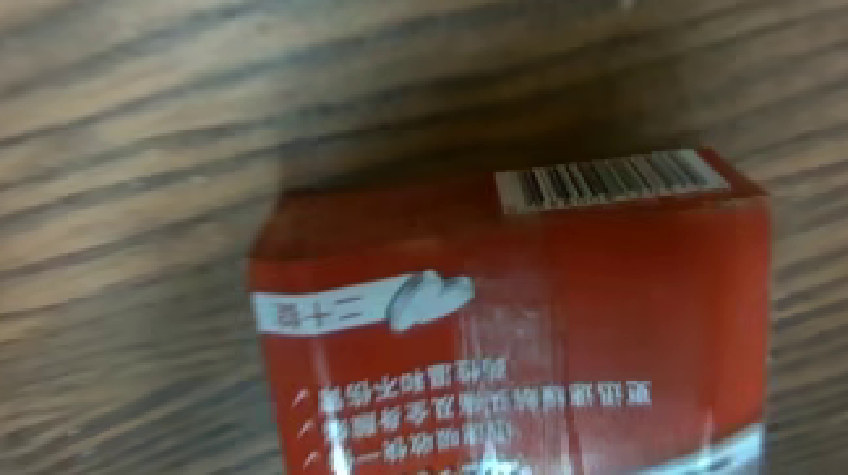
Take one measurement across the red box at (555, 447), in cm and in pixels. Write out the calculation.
Physical size ≈ 6.7 cm
Edge pixels: (287, 474), (759, 427)
Size in pixels = √((759 − 287)² + (474 − 427)²) = 474 px
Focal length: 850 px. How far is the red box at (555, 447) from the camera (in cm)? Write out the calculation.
Distance from the camera = focal length × physical size / size in pixels = 850 × 6.7 / 474 = 12.0 cm
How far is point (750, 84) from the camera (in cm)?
13.4
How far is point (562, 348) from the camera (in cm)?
11.6
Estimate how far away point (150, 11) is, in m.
0.135
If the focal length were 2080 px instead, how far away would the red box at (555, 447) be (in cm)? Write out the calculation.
Distance from the camera = focal length × physical size / size in pixels = 2080 × 6.7 / 474 = 29.4 cm
